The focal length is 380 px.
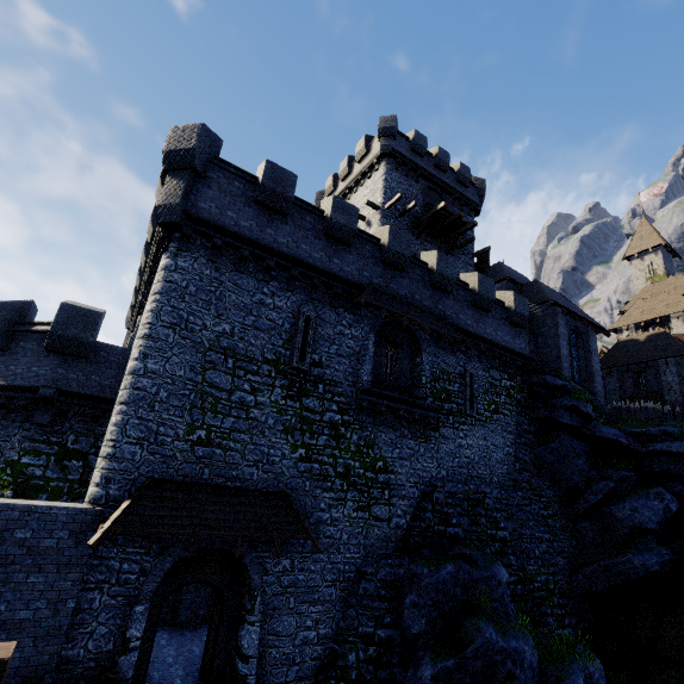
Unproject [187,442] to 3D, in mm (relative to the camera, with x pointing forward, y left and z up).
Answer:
(11612, 4709, -3073)

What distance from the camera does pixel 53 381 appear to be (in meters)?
13.9

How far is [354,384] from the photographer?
50.5 feet

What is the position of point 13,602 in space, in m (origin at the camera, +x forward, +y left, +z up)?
(8.72, 7.56, -6.00)

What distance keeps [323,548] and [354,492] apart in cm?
218

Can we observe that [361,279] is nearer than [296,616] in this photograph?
No

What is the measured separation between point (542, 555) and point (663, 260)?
3985 centimetres

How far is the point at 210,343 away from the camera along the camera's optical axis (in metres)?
12.7

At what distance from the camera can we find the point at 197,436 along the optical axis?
1180 cm

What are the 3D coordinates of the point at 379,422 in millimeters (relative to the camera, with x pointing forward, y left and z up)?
(15286, -1511, -3242)

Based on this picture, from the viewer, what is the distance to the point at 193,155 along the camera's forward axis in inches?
520

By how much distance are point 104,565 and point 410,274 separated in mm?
15496

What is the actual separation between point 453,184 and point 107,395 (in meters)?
29.3

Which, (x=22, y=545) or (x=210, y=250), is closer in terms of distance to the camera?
(x=22, y=545)

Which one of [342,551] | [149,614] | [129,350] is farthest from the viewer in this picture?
[129,350]

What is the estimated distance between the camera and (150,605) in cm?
1074

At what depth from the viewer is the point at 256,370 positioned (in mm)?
13369

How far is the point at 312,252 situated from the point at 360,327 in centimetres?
368

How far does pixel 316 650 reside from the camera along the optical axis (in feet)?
39.5

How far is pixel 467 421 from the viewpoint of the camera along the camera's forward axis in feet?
60.2

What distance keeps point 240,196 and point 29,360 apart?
32.9 feet

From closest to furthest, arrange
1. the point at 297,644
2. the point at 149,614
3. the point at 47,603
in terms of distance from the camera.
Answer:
the point at 47,603
the point at 149,614
the point at 297,644

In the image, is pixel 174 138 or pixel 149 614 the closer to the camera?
pixel 149 614
